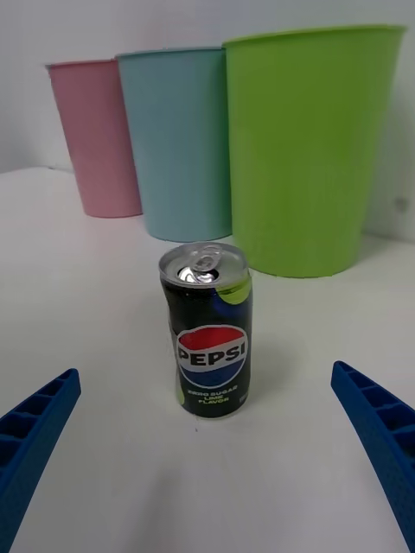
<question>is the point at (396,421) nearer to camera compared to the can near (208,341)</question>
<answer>Yes.</answer>
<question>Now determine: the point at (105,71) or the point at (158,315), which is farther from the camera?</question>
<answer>The point at (105,71).</answer>
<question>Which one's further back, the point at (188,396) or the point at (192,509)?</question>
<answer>The point at (188,396).</answer>
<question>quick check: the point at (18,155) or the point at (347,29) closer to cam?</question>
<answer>The point at (347,29).</answer>
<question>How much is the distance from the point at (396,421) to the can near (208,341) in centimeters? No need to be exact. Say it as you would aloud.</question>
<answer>Ten centimetres.</answer>
